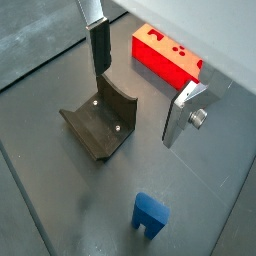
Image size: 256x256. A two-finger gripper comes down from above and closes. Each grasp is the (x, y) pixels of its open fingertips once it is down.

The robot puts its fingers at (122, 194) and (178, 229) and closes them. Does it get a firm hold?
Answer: Yes

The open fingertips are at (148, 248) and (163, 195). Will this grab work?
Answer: Yes

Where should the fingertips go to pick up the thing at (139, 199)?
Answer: [[116, 208], [181, 222]]

